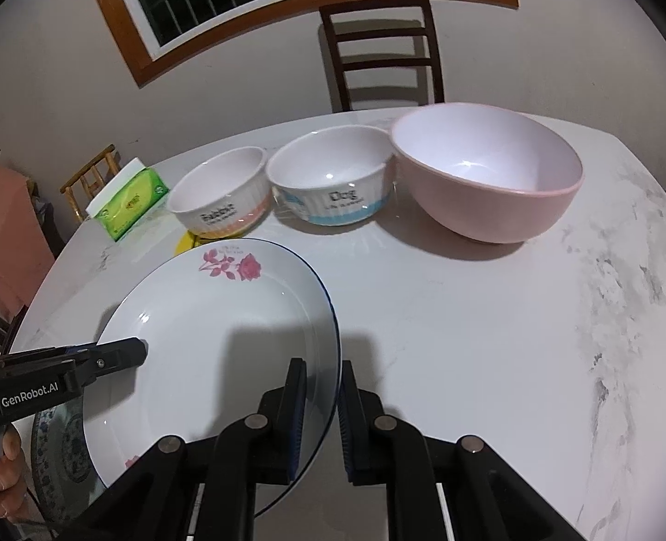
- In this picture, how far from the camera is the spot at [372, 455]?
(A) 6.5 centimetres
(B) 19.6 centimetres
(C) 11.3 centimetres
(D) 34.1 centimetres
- (A)
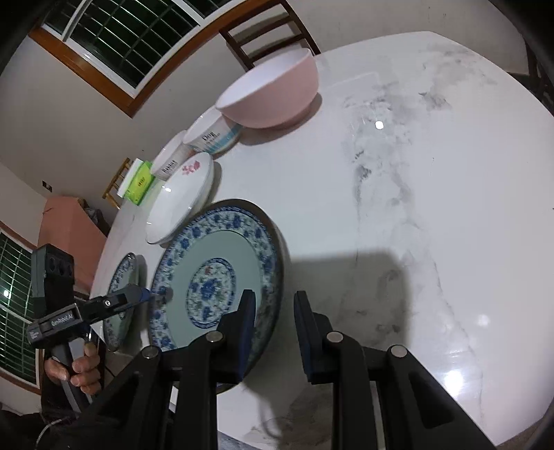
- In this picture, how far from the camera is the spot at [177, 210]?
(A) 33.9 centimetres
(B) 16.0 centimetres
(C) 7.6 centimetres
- (A)
